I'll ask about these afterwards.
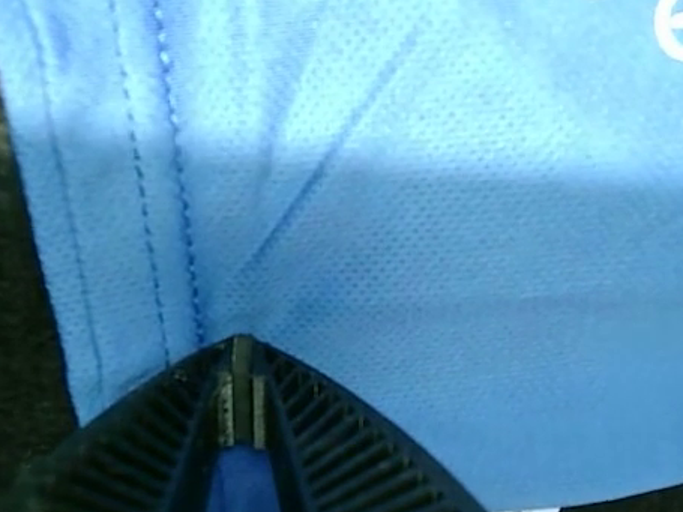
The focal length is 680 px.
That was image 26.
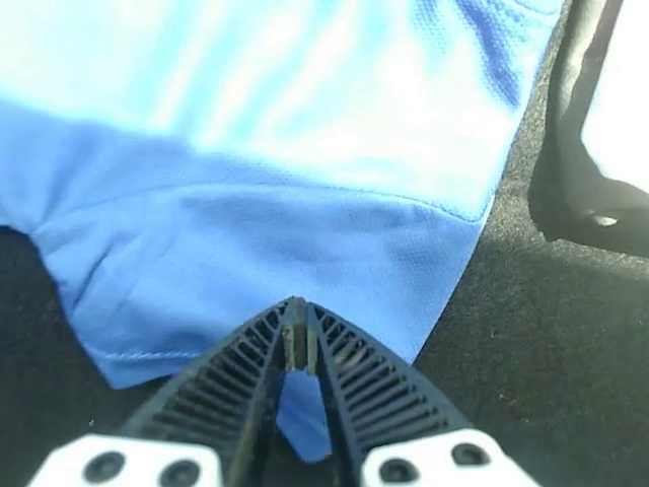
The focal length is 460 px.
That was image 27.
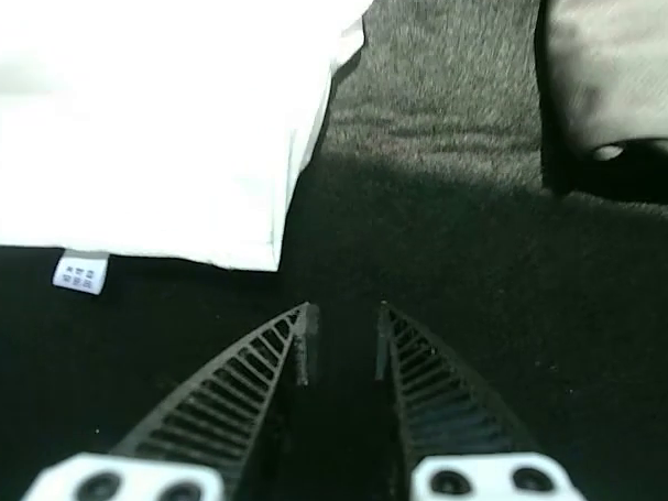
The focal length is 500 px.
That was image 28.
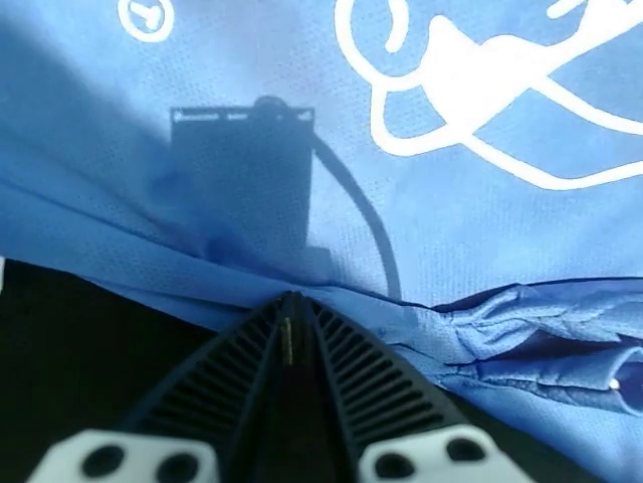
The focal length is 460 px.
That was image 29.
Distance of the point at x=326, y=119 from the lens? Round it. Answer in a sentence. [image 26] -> Its depth is about 12 centimetres.
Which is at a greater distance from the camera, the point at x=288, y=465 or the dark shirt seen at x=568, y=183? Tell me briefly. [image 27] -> The point at x=288, y=465, by depth.
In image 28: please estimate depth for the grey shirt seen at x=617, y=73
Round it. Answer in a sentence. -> The grey shirt seen at x=617, y=73 sits about 15 centimetres away.
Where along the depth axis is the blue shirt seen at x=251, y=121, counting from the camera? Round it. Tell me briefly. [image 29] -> Depth: 13 centimetres.
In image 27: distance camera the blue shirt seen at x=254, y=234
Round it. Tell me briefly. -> 15 centimetres or so.
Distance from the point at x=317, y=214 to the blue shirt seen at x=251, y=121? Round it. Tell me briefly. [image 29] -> Just about 3 centimetres.
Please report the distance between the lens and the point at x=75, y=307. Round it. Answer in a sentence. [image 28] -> The camera is 18 centimetres from the point at x=75, y=307.
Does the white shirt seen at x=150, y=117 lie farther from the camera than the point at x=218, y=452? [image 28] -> Yes
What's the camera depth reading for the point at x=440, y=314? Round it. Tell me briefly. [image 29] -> Looks like 15 centimetres.
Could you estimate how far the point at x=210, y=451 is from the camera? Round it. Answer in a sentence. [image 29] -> Its depth is about 7 centimetres.
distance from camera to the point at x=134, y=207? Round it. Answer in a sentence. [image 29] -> The camera is 13 centimetres from the point at x=134, y=207.
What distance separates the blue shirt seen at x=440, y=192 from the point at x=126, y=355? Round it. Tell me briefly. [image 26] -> Roughly 7 centimetres.
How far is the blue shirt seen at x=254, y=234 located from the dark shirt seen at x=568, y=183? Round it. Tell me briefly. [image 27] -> Straight line: 10 centimetres.
